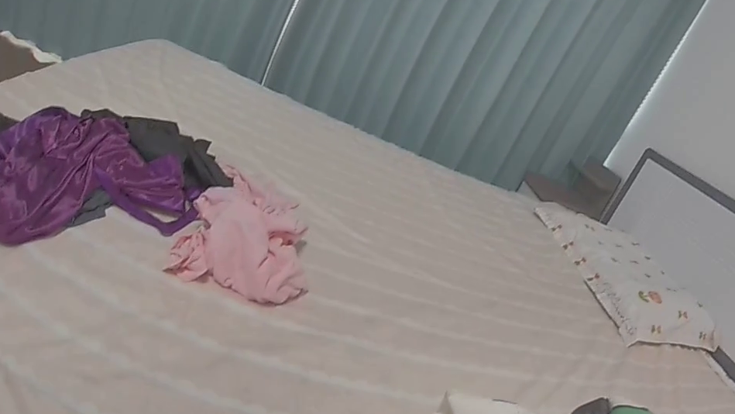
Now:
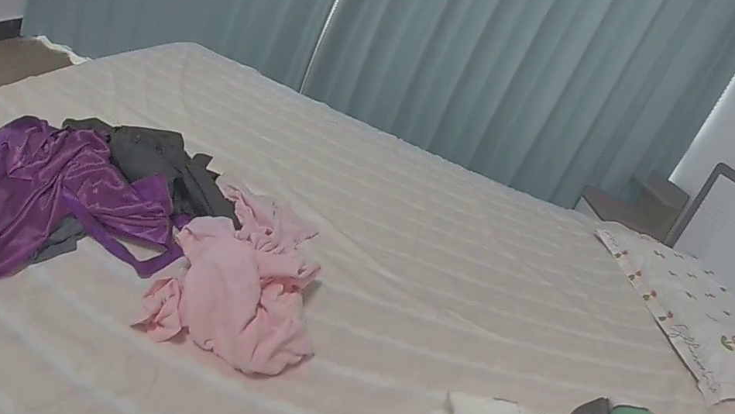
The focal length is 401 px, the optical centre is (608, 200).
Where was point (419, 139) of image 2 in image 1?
[372, 128]
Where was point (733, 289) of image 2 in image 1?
[657, 259]
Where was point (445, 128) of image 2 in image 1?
[397, 118]
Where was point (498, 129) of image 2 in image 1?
[446, 118]
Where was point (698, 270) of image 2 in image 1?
[626, 241]
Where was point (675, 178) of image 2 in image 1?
[609, 163]
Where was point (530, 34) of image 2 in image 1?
[476, 31]
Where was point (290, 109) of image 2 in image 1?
[260, 101]
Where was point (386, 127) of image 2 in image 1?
[341, 117]
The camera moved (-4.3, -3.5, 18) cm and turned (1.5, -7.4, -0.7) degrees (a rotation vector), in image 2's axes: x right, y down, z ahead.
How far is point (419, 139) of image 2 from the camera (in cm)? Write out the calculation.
Same point in image 1: (372, 128)
Lens distortion: too large to triangulate
Estimated depth ≈ 152.1 cm
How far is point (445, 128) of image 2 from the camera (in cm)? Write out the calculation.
Same point in image 1: (397, 118)
Lens distortion: too large to triangulate
Estimated depth ≈ 154.1 cm
